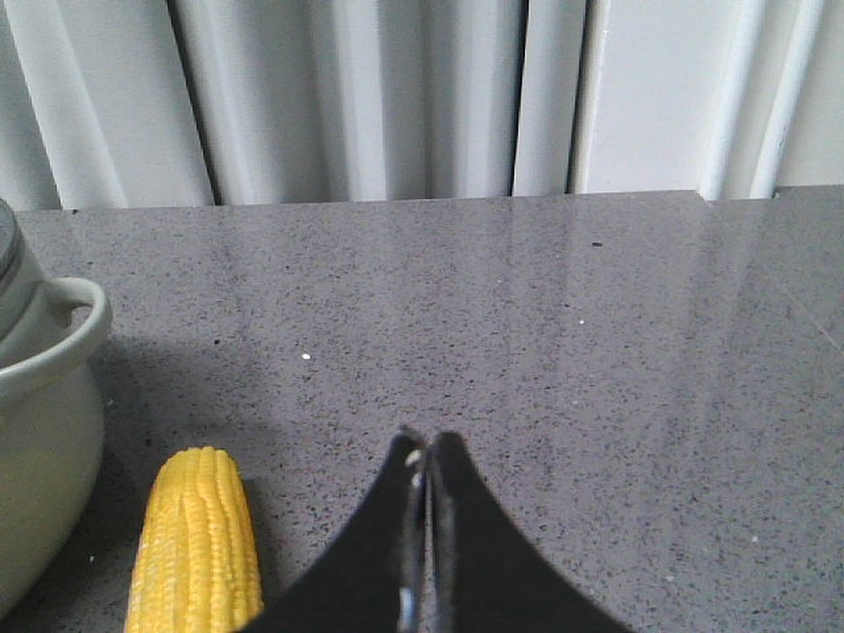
On which side, left or right, of the fingers is the corn?
Options: left | right
=> left
How far must the fingertips go to be at the pot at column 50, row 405?
Options: 316 mm | 223 mm
=> 223 mm
What forward distance along the approach axis separates the fingertips from the corn?
Options: 346 mm | 95 mm | 181 mm
=> 95 mm
